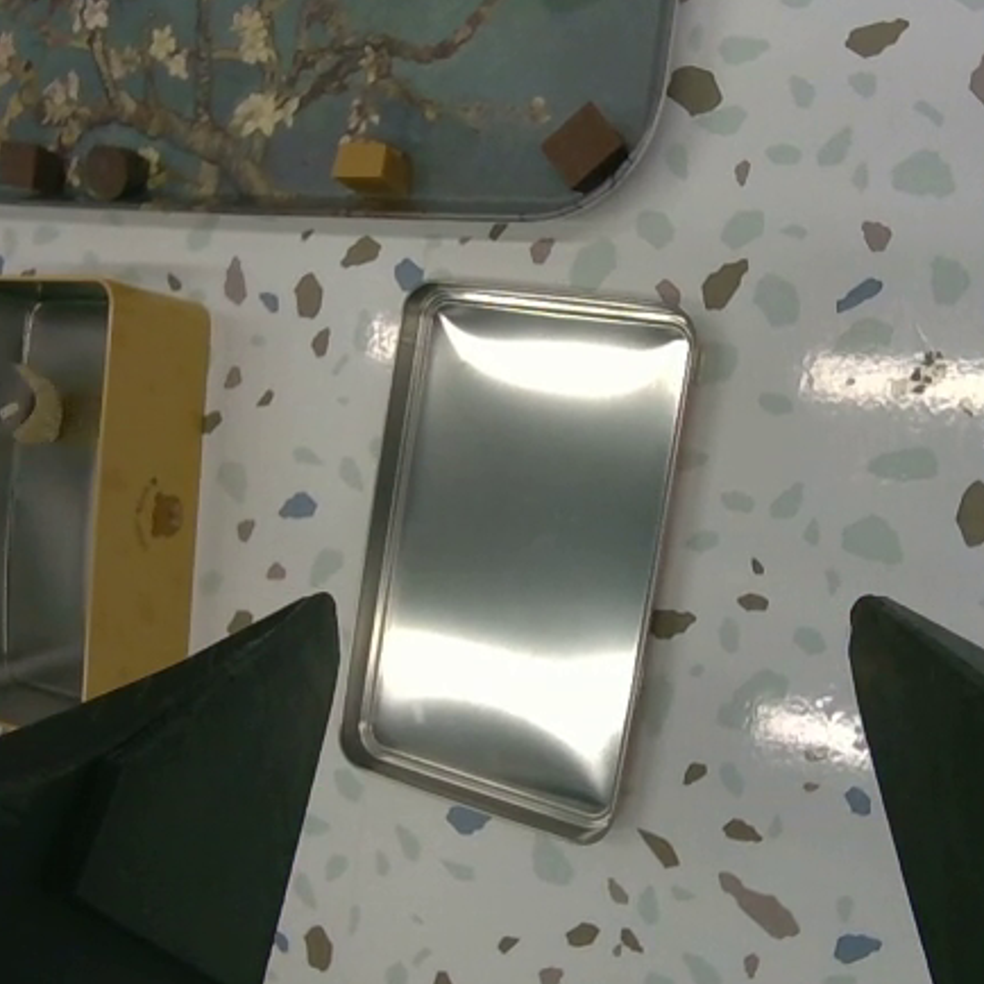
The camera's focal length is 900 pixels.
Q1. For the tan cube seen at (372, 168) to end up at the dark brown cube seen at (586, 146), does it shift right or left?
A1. right

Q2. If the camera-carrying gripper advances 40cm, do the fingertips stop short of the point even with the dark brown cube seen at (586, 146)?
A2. no

